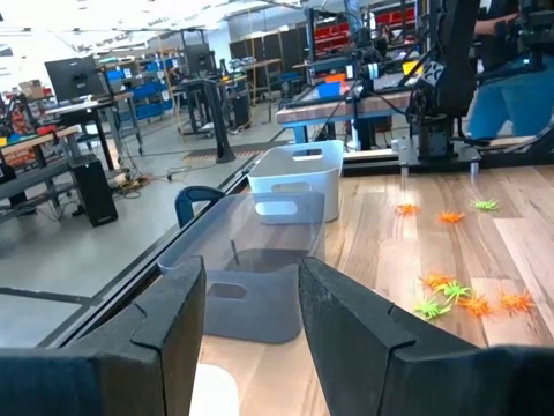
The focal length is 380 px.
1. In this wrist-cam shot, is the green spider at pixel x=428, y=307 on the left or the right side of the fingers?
right
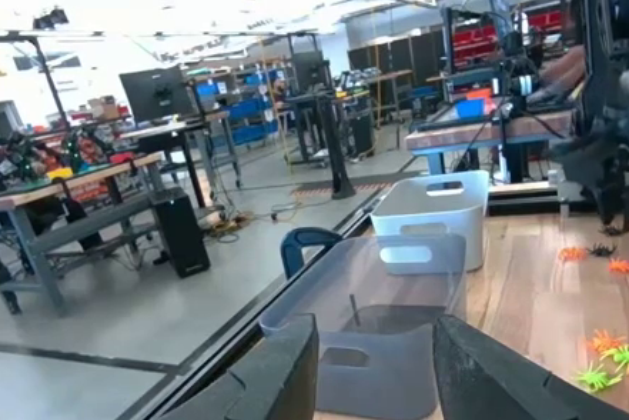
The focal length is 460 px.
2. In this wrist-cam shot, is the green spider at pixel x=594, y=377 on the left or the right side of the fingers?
right
